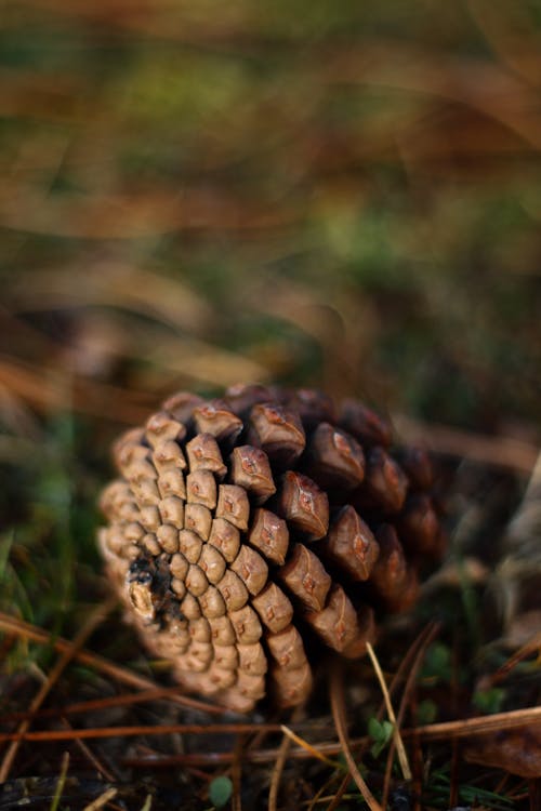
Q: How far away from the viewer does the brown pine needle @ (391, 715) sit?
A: 8.9 inches
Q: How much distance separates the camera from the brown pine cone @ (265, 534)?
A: 8.4 inches
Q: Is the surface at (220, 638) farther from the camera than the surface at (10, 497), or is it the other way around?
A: the surface at (10, 497)
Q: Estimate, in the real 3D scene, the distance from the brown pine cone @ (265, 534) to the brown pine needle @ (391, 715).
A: 1.9 inches
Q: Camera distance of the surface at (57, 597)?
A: 9.9 inches
